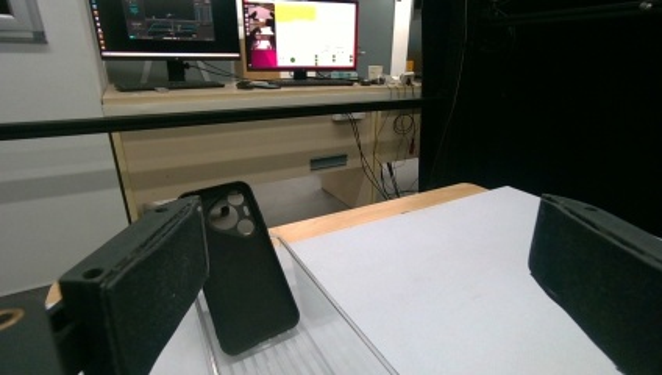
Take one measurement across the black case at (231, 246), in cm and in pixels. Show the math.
True span ≈ 16.6 cm
Endpoints: (212, 187), (263, 341)
Span in pixels = √((263 - 212)² + (341 - 187)²) = 162 px
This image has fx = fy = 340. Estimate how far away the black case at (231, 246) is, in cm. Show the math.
Depth = focal length · true span / span in pixels = 340 · 16.6 / 162 = 34.8 cm
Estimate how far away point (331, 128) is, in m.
1.683
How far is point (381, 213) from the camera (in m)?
0.651
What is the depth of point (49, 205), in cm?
118.4
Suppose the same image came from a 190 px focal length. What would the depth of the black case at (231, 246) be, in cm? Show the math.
Depth = focal length · true span / span in pixels = 190 · 16.6 / 162 = 19.5 cm
